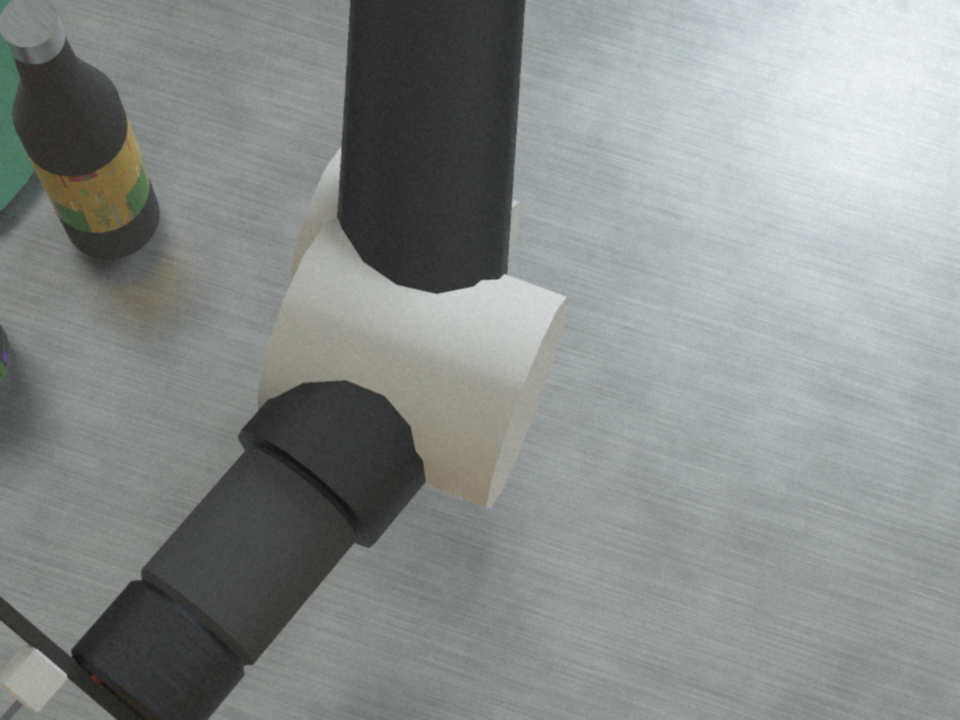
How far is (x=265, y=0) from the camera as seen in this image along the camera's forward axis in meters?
1.194

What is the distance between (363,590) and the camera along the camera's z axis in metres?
1.056

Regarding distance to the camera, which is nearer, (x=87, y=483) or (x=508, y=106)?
(x=508, y=106)

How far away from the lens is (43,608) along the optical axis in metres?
1.051

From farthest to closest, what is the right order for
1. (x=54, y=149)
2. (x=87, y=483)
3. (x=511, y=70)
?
(x=87, y=483) > (x=54, y=149) > (x=511, y=70)

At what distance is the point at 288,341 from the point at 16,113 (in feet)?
1.193

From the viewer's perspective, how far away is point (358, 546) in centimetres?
106.5

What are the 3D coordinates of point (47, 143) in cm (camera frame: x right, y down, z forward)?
(-23.6, -11.8, 99.2)

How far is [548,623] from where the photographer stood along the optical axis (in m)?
1.049

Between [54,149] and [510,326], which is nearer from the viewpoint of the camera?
[510,326]

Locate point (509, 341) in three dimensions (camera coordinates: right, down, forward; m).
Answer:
(0.011, -0.007, 0.700)

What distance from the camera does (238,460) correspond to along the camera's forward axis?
71.3 cm

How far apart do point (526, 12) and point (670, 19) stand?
9.4 centimetres

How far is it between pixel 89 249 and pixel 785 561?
0.461 metres

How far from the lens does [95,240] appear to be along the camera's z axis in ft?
3.615

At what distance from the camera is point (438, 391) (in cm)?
69.8

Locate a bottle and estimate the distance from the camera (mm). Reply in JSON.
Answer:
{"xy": [77, 137], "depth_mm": 990}

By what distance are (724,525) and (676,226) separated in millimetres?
195
